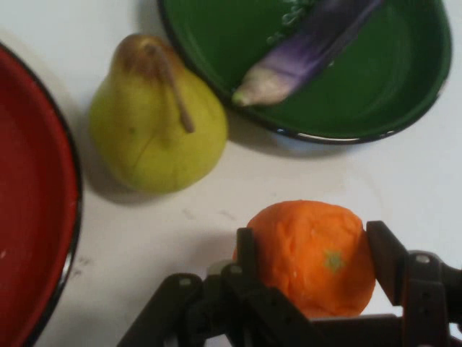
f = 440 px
**Question:** Give your best guess for how wide the yellow-green pear is. A rough figure will do. Tell me briefly.
**Answer:** The yellow-green pear is roughly 70 mm across.

**Question:** For the log: distance between the green plate at (404,80) and the orange fruit at (314,254)? A rough figure will do. Answer in a sentence.
**Answer:** Going straight from the green plate at (404,80) to the orange fruit covers 220 mm.

**Question:** What is the depth value of the purple eggplant? A rough figure will do. Answer in a sentence.
**Answer:** The range from the camera to the purple eggplant is 284 mm.

